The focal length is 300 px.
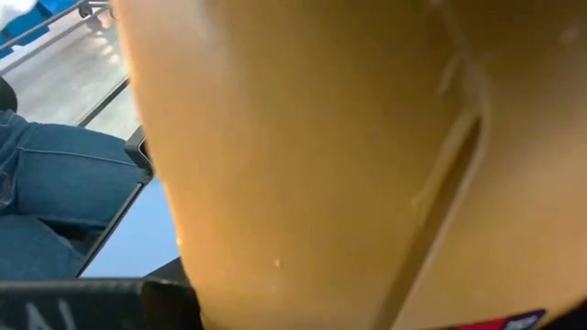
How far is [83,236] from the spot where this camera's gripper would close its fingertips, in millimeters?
710

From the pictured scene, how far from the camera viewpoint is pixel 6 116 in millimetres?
632

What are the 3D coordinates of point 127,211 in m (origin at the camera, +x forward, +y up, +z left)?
(0.403, -0.062, 0.228)

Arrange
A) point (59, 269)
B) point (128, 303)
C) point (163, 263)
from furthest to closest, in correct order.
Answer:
point (59, 269)
point (163, 263)
point (128, 303)

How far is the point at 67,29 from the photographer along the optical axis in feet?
10.954

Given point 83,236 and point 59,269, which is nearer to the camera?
point 59,269

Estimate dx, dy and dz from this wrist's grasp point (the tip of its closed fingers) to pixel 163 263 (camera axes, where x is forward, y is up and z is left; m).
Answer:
(0.225, -0.092, 0.159)

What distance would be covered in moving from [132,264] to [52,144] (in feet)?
1.611

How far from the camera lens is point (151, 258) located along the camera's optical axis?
341mm

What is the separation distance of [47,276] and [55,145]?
294 mm

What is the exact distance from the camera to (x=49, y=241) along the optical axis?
0.564 m

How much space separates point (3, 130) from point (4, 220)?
0.618 ft

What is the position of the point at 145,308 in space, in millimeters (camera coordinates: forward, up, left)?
(36, -17, 18)

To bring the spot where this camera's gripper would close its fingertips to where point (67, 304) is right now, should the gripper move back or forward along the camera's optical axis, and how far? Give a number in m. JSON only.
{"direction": "back", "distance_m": 0.074}

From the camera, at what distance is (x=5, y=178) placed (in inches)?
23.77

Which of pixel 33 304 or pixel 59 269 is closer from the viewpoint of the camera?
pixel 33 304

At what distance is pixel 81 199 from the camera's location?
612 mm

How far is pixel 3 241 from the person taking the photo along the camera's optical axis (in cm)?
53.9

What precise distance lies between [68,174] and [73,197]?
1.99 inches

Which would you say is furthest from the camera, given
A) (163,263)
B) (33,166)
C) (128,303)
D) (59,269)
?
(33,166)

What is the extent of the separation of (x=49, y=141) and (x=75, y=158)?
0.086 metres

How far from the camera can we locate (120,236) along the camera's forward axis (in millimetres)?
376

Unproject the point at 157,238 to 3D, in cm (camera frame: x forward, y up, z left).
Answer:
(35.8, -8.8, 16.7)

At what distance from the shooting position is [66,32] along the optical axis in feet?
10.965

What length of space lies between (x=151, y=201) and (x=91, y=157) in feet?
1.145
